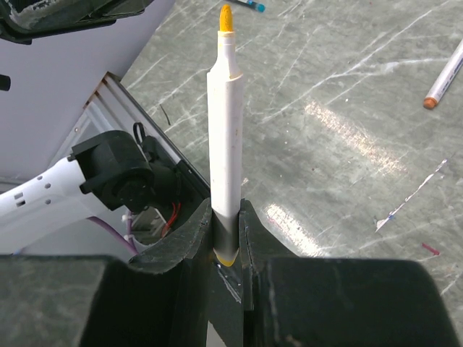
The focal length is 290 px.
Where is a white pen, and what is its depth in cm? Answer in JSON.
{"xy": [226, 81], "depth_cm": 9.0}
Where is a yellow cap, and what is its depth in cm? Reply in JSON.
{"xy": [226, 14], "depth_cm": 8.2}
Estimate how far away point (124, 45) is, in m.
0.56
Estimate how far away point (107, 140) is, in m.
0.33
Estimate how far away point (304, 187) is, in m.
0.35
